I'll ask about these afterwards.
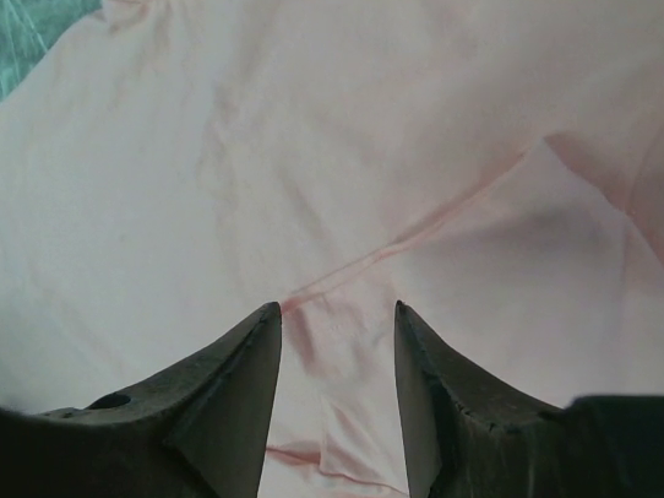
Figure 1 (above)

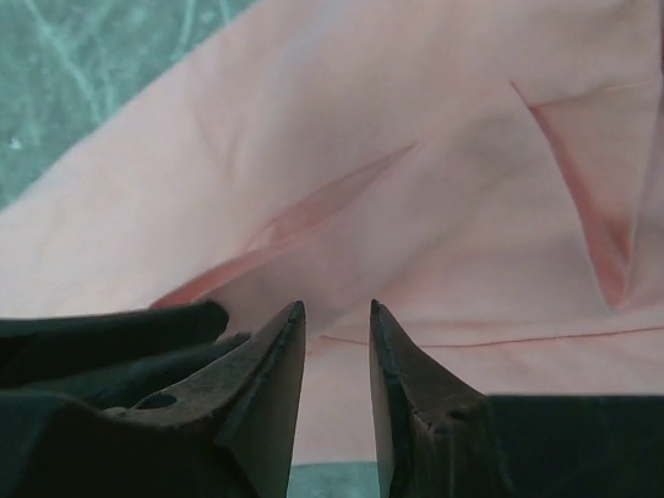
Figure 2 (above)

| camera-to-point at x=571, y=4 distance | 14.9 cm |
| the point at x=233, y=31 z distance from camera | 23.8 cm |
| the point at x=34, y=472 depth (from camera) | 3.3 cm |
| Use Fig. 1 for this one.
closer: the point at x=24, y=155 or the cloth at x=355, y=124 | the cloth at x=355, y=124 |
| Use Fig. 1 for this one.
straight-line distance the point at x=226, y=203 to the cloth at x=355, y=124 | 8.3 cm |
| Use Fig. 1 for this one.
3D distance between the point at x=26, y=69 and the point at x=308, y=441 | 27.8 cm |
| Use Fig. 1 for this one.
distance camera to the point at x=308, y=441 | 26.9 cm |
